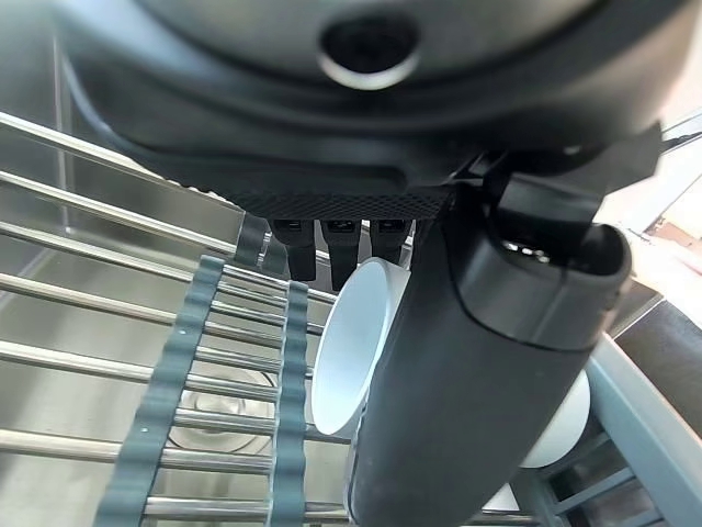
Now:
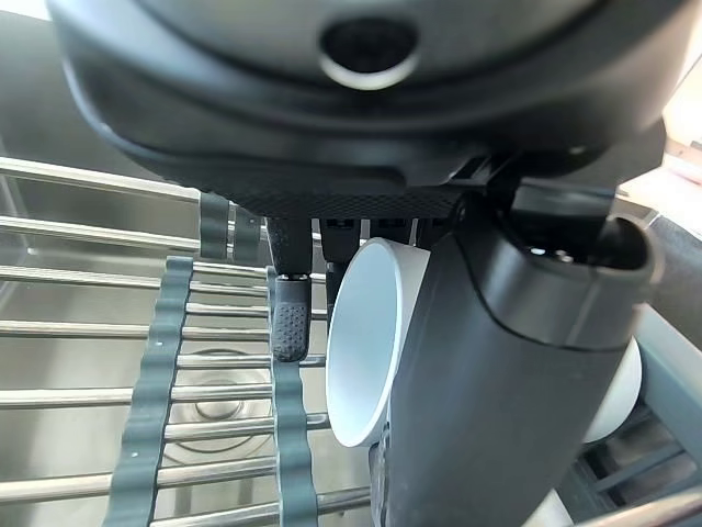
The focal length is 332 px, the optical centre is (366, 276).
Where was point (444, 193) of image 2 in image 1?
on the gripper
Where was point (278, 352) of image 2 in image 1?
[288, 361]
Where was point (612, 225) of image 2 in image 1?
on the gripper
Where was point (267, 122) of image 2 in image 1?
on the gripper
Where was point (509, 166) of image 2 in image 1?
on the gripper
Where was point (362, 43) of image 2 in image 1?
on the gripper
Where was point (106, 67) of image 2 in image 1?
on the gripper
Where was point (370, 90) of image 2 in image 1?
on the gripper
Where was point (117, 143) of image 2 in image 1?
on the gripper
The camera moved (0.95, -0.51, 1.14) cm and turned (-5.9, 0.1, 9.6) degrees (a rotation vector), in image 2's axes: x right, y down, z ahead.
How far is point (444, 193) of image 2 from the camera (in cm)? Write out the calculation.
Same point in image 1: it moves with the camera, so can't triangulate
Estimated depth ≈ 8.0 cm
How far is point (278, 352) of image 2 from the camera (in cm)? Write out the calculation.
Same point in image 1: (288, 361)
Lens distortion: small
Without the rotation = (288, 361) rotated by (5.9, -0.1, -9.6) degrees = (301, 337)
Parallax in x = 301 - 278 = 23 px
Pixels from centre = 301 - 366 = -65 px
Depth = (focal length × move right - pixels from centre × move ahead) / parallax = (332 × 0.95 - (-65) × 1.14) / 23 = (315.4 - (-74.1)) / 23 = 389.5 / 23 = 16.9 cm
